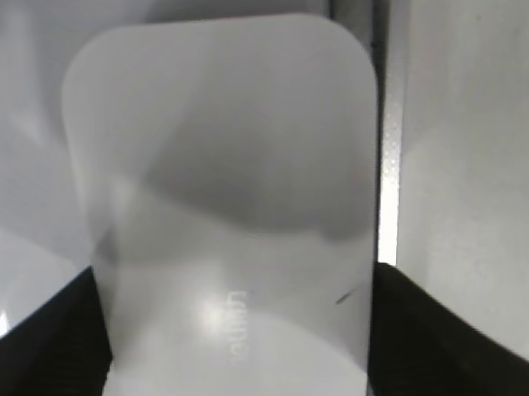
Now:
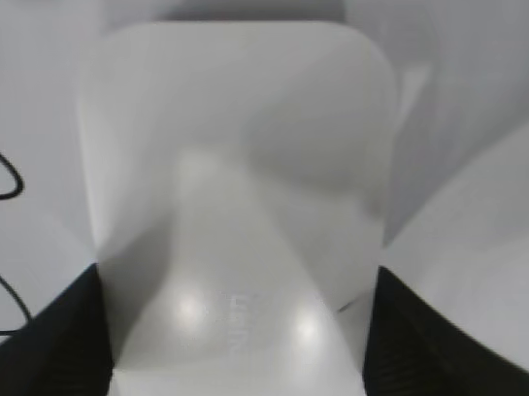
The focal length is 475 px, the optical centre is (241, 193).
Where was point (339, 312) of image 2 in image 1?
moved
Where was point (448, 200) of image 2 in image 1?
out of view
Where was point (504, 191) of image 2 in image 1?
out of view
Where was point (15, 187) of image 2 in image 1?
out of view
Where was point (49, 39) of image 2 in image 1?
out of view
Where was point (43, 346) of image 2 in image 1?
on the gripper
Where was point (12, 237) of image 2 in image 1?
out of view
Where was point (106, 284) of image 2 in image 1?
on the gripper
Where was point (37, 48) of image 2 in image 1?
out of view
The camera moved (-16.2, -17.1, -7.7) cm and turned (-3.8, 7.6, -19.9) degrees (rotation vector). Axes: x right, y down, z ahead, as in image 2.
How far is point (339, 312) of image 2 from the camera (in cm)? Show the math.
Match in image 1: it moved, so can't triangulate
Depth: about 10.7 cm
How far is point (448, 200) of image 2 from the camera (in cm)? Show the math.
Match in image 1: out of view, so can't triangulate
Depth: about 12.3 cm
